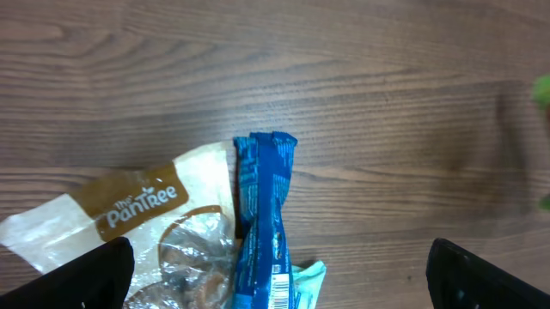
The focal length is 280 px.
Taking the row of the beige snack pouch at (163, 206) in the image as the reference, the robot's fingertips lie below it.
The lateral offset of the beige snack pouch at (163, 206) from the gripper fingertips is 89 mm to the left.
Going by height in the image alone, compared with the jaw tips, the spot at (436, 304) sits lower.
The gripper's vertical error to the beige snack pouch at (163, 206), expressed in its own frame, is 62 mm down.
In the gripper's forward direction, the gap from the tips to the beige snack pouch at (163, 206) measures 111 mm.
